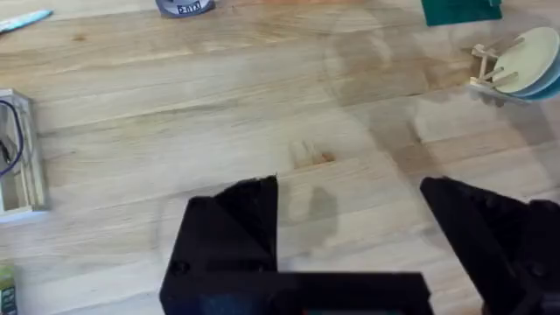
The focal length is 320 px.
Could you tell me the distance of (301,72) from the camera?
22.25 inches

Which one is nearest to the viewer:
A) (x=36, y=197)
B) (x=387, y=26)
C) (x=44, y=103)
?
(x=36, y=197)

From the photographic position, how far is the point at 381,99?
57.6cm

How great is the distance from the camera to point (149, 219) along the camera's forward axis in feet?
1.640

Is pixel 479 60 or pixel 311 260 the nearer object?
pixel 311 260

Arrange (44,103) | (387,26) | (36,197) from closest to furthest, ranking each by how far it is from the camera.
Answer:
(36,197)
(44,103)
(387,26)

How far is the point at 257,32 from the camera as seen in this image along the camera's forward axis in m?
0.566

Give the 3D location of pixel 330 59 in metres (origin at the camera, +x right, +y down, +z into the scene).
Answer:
(0.095, -0.182, 0.576)

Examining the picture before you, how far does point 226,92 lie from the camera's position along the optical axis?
1.784 ft

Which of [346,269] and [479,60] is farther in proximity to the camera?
[479,60]

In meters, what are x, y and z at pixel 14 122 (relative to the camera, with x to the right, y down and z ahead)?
(-0.402, -0.059, 0.487)

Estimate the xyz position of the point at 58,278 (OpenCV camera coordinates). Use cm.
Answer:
(-32.5, 17.5, 47.3)

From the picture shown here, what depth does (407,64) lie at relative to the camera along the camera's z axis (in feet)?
1.943

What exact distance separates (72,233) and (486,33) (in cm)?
81.7

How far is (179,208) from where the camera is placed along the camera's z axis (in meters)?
0.508

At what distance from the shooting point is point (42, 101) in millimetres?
506

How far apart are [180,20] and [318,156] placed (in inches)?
13.16

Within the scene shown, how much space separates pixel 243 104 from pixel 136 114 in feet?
0.577

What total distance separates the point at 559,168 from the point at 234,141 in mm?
608

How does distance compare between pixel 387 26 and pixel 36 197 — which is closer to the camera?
pixel 36 197

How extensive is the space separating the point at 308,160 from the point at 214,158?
0.157m

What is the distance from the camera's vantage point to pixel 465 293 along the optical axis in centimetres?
54.3

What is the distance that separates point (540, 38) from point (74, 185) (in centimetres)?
80.8
